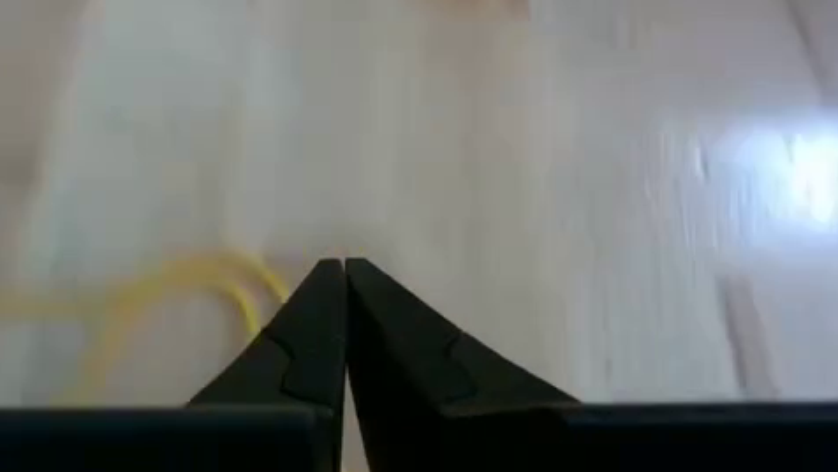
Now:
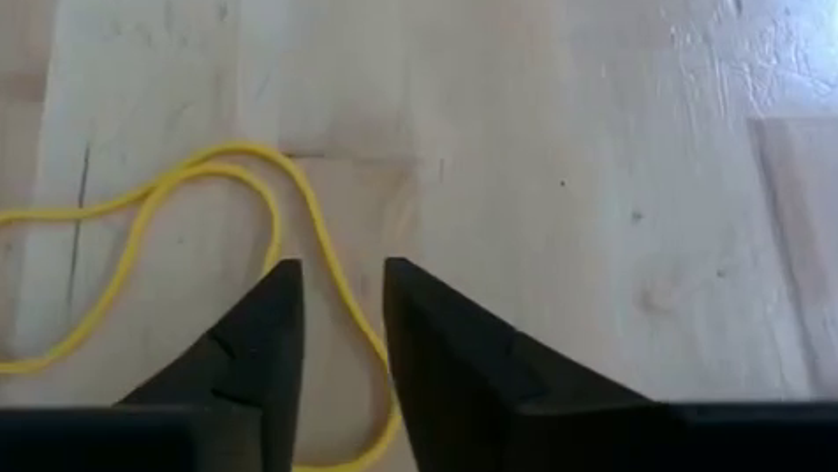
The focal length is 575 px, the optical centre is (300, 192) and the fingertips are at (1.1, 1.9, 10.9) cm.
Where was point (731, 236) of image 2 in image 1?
[695, 381]
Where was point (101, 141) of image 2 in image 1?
[87, 235]
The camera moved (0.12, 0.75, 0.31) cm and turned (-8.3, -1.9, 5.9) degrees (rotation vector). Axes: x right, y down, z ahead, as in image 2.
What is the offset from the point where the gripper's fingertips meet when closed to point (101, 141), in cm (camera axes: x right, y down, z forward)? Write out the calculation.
Match in image 1: (87, 235)
Lens distortion: small
Without the rotation = (87, 235) rotated by (8.3, 1.9, -5.9) degrees = (110, 172)
Shift in y = 172 - 141 = 31 px
Pixels from centre = 172 - 192 = -20 px
Depth = (focal length · move down - pixels from centre · move ahead) / shift = (575 · 0.75 - (-20) · 0.31) / 31 = (431.25 - (-6.2)) / 31 = 437.45 / 31 = 14.1 cm
Right of the camera = (x - centre x) · depth / focal length = (101 - 300) · 14.1 / 575 = -4.9 cm
Down from the camera = (y - centre y) · depth / focal length = (141 - 192) · 14.1 / 575 = -1.3 cm
Offset = (right, down, depth) - fingertips = (-4.9, -1.3, 14.1) - (1.1, 1.9, 10.9) = (-6.0, -3.2, 3.2) cm
Between the fingers? no
